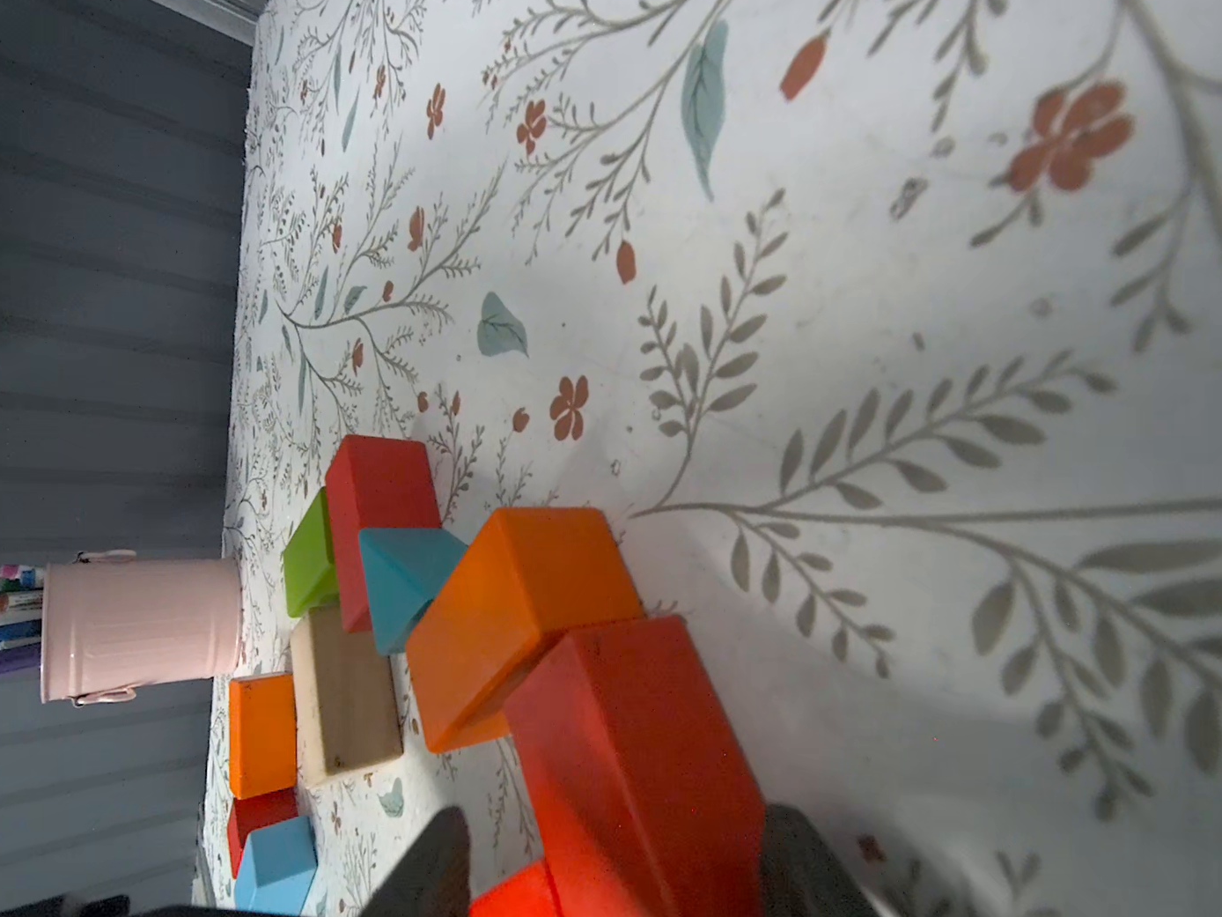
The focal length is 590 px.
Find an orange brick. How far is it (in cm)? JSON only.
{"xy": [519, 619], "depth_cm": 11.6}
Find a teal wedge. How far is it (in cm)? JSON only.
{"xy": [405, 580], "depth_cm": 16.4}
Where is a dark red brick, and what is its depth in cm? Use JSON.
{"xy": [627, 765], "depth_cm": 9.7}
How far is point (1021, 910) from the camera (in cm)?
7.8
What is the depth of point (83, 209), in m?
0.480
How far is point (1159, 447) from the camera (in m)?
0.069
